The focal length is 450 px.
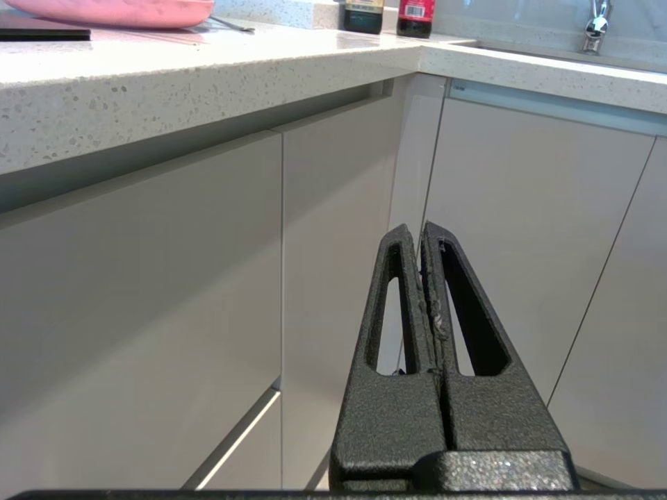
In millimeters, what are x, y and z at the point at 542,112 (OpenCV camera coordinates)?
(314, -209, 654)

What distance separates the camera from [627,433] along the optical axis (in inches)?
31.60

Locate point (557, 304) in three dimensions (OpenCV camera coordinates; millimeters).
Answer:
(401, 98, 772)

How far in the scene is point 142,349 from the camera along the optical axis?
14.23 inches

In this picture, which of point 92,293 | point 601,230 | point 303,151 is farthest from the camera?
point 601,230

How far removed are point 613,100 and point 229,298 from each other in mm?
559

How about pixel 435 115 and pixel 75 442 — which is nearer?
pixel 75 442

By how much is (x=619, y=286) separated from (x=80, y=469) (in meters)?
0.755

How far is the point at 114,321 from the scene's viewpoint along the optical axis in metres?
0.331

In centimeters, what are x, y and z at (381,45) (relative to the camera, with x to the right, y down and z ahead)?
(6.3, -27.3, 59.8)

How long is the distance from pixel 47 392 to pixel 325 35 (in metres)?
0.555

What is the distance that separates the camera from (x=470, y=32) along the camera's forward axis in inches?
46.89

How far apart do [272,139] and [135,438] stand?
0.937 ft

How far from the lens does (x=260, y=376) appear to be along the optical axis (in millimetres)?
550

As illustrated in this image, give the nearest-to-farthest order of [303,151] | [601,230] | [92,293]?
[92,293] < [303,151] < [601,230]

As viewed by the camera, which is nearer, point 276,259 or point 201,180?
point 201,180

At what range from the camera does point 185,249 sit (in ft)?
1.221

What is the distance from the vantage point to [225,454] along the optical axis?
1.744 ft

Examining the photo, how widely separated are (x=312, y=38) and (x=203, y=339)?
38.6cm

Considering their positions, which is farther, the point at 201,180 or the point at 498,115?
the point at 498,115

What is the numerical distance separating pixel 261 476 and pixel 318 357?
0.183m

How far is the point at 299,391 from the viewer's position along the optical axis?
0.681m

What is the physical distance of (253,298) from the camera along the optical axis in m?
0.485
